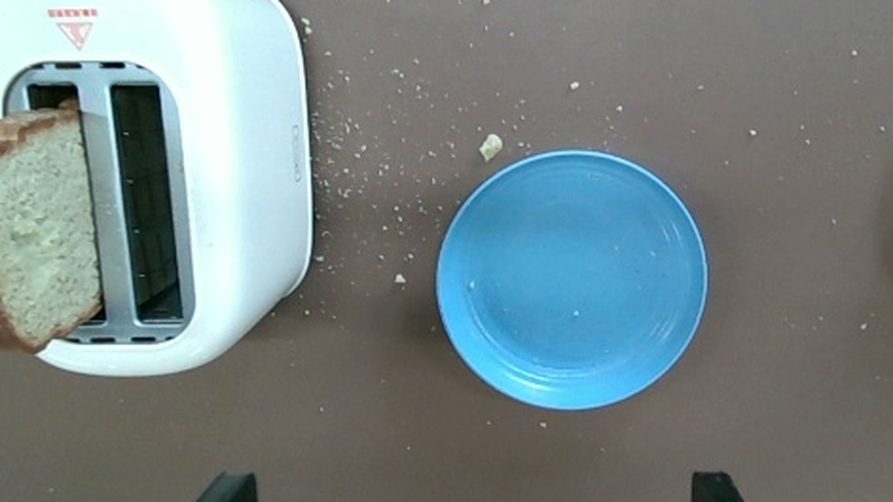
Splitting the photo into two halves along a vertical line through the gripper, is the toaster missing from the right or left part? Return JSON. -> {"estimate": "right"}
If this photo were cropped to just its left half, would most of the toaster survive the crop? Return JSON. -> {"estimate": "yes"}
